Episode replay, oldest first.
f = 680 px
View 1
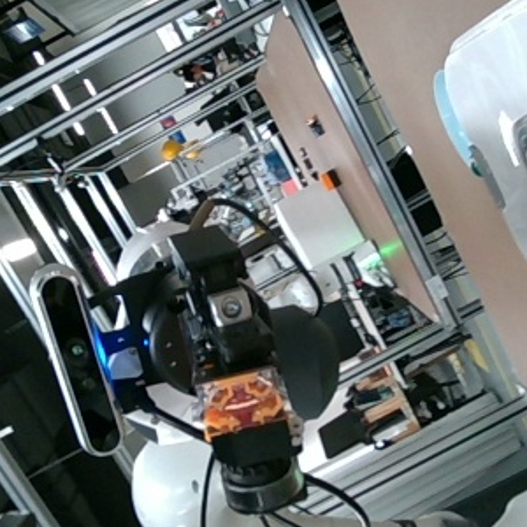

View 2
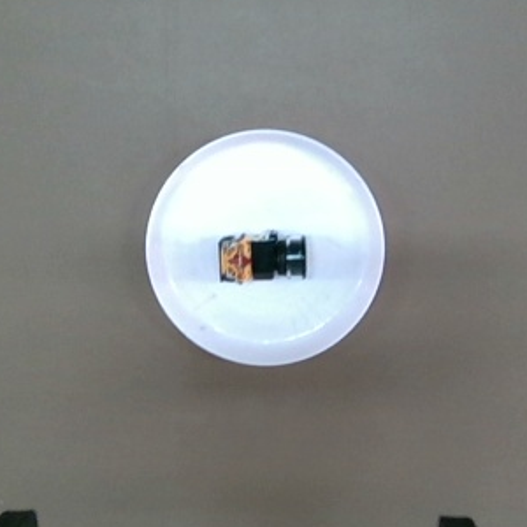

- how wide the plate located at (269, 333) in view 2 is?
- 0.188m.
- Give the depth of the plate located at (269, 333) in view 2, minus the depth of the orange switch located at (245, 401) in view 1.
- 0.244m.
